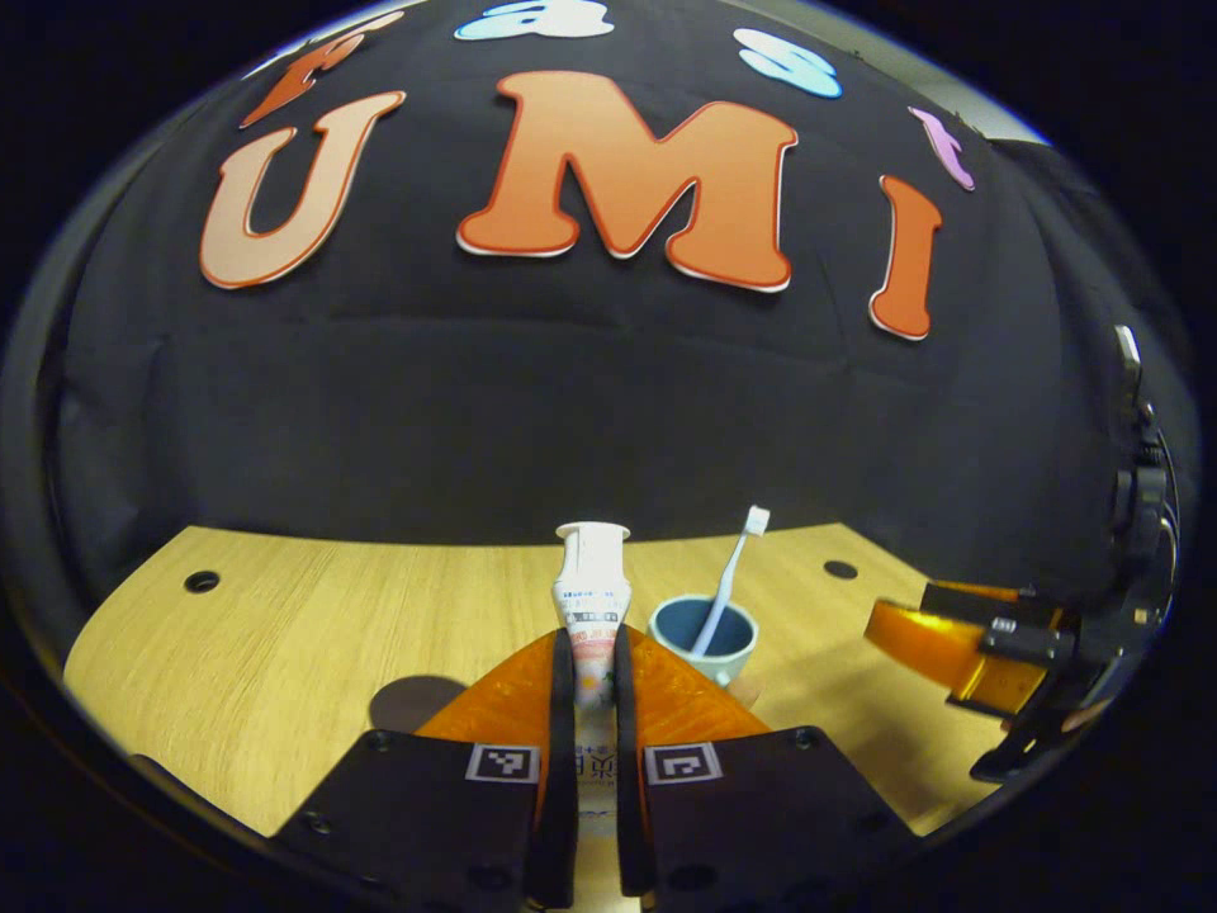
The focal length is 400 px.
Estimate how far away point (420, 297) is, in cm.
38.6
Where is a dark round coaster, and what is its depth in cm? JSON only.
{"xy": [416, 695], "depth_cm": 29.0}
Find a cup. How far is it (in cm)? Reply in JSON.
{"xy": [680, 613], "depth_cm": 30.7}
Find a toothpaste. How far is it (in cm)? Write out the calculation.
Pixel: (590, 585)
Edges: (560, 614), (624, 614)
Size in the image = 624 - 560 = 64 px
Actual size ≈ 2.2 cm
Depth = focal length · actual size / size in the image = 400 · 2.2 / 64 = 13.8 cm
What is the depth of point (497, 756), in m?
0.059
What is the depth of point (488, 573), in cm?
50.2
